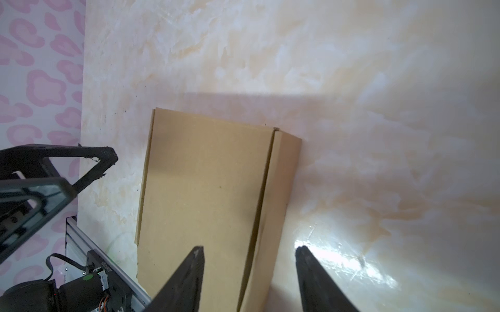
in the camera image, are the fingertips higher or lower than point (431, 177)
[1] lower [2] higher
[1]
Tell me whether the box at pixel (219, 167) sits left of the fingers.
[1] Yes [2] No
[1]
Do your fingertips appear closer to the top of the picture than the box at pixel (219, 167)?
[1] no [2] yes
[1]
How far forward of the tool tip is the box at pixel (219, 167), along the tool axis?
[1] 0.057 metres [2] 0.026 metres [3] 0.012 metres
[1]
